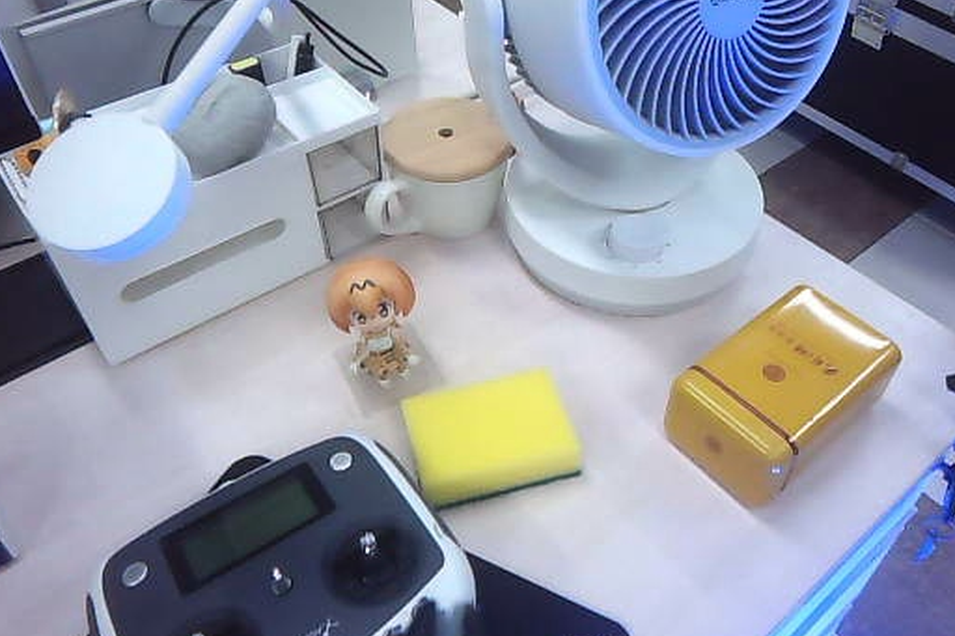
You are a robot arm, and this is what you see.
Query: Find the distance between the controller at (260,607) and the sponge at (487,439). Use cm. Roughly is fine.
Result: Approximately 16 centimetres.
